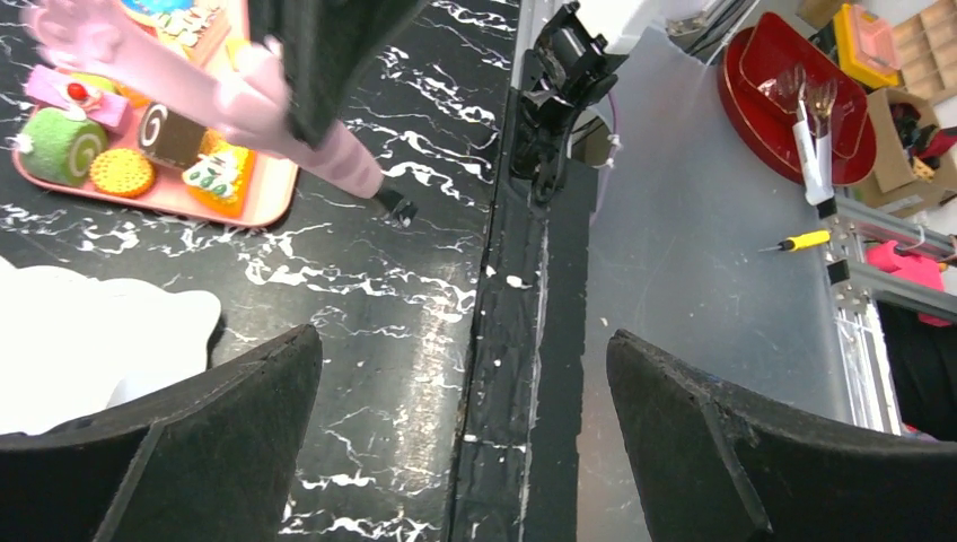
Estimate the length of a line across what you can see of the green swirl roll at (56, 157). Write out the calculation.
Actual span ≈ 5.2 cm
Opposite edges: (49, 181), (70, 120)
Span in the image = √((70 - 49)² + (181 - 120)²) = 65 px
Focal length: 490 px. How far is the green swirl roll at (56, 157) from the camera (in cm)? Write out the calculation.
Depth = focal length × actual span / span in the image = 490 × 5.2 / 65 = 39.2 cm
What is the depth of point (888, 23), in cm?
218.2
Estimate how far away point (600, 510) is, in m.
0.464
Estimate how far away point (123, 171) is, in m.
0.421
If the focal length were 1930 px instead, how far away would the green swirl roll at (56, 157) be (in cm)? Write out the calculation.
Depth = focal length × actual span / span in the image = 1930 × 5.2 / 65 = 154.4 cm
